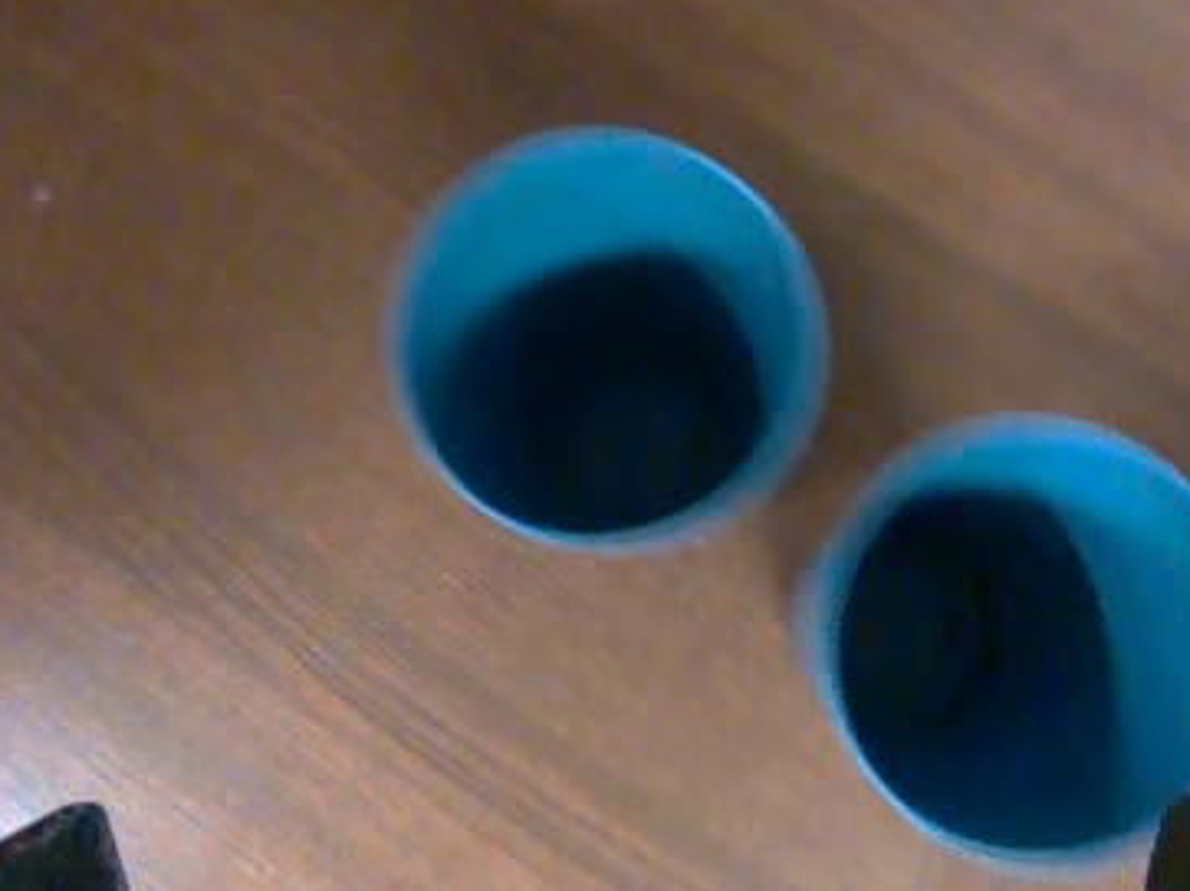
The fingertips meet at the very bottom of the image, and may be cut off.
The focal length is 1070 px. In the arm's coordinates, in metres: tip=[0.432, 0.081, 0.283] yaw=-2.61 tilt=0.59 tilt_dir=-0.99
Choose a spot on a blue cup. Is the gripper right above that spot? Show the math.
Blue cup: at (606, 323)
Going straight down, the gripper lands at: (670, 681)
Error right in the image ≈ -0.021 m
Error up in the image ≈ 0.118 m
Image right, in the arm's axes = (cos(yaw), sin(yaw)) = (cos(-2.61), sin(-2.61)) = (-0.862, -0.507)
Image up, in the arm's axes = (-sin(yaw), cos(yaw)) = (0.507, -0.862)
Move = error right · image right + error up · image up = -0.021 · (-0.862, -0.507) + 0.118 · (0.507, -0.862) = (0.078, -0.091) m
Target = tip + move = (0.432, 0.081) + (0.078, -0.091) = (0.510, -0.010) m
Distance to move = √(0.078² + (-0.091)²) = 0.120 m
Lined up (within 0.02 m)? 0.120 ≥ 0.02, so no
